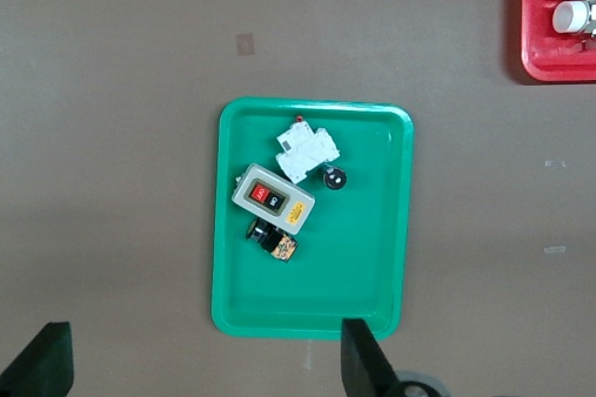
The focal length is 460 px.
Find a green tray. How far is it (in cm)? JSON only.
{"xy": [345, 271], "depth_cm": 65.1}
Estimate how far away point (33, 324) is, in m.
0.653
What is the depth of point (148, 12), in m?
0.620
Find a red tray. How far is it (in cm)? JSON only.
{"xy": [554, 56], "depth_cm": 62.9}
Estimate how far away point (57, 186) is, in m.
0.637
